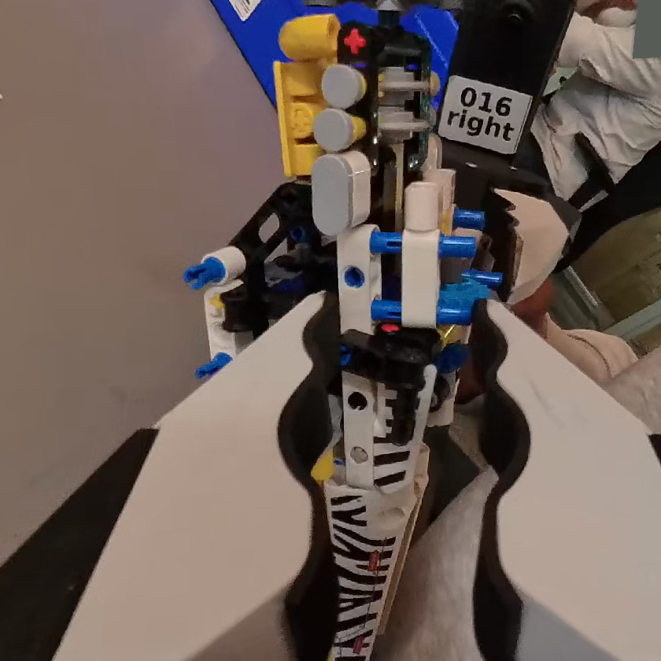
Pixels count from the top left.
Guess how far the spot at (382,182) is from the lens. Roughly is fine. -> 14 cm
between the spot at (537,325) and the spot at (234,186) which is further from camera -> the spot at (234,186)
What's the camera's distance to the spot at (146,348)? Roughly is fine. -> 25 cm
In this picture, how far from the camera is the spot at (296,651)? Roughly is fine. -> 7 cm
What's the distance to the spot at (588,8) from the camera position? Roughly is fine. -> 173 cm
